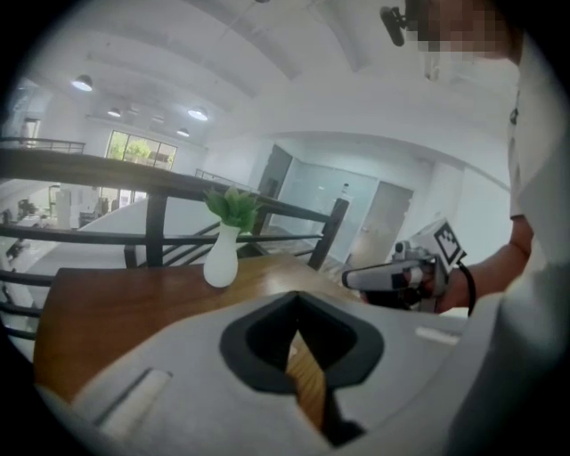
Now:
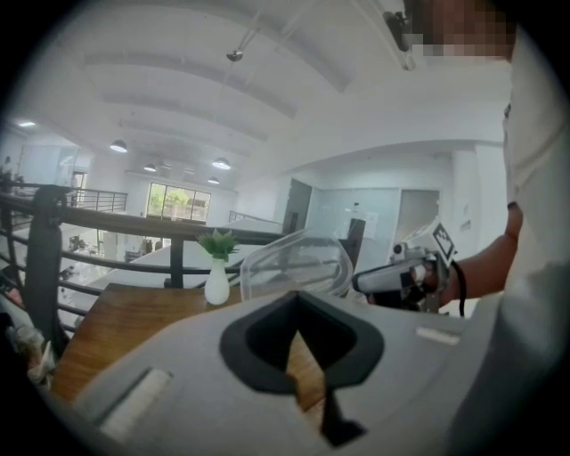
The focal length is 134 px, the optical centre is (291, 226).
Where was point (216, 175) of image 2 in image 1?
[188, 126]
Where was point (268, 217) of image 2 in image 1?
[242, 181]
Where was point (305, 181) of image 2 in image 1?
[288, 150]
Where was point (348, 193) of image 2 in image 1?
[329, 172]
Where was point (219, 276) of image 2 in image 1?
[228, 249]
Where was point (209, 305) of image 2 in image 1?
[212, 290]
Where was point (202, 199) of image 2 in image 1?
[166, 152]
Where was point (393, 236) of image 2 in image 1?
[362, 222]
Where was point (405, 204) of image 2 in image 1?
[380, 195]
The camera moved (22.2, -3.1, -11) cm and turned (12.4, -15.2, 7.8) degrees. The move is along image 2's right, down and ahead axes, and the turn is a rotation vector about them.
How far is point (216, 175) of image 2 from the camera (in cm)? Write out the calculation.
Match in image 1: (188, 126)
Lens distortion: too large to triangulate
Depth ≈ 576.9 cm
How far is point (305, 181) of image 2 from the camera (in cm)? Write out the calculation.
Match in image 1: (288, 150)
Lens distortion: too large to triangulate
Depth ≈ 425.5 cm
